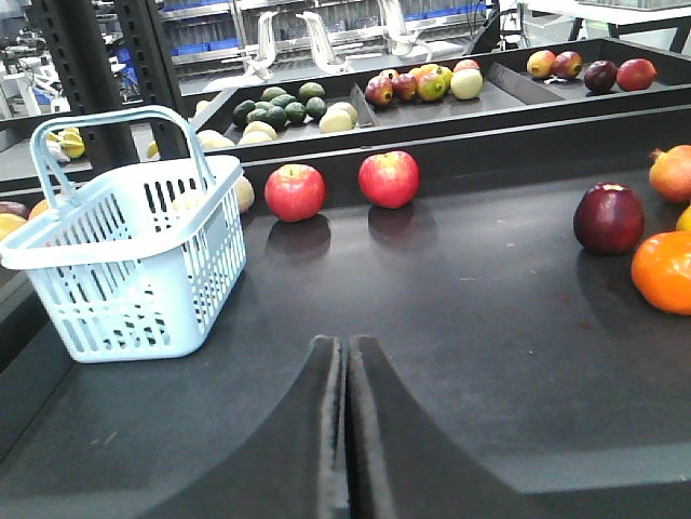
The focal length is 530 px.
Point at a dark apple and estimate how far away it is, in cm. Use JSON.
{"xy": [608, 217], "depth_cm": 62.6}
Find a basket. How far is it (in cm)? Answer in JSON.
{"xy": [130, 260], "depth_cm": 50.5}
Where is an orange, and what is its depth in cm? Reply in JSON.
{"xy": [664, 270], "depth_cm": 52.2}
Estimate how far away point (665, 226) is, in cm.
70.7
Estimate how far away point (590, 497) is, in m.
0.381
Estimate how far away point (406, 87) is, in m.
1.535
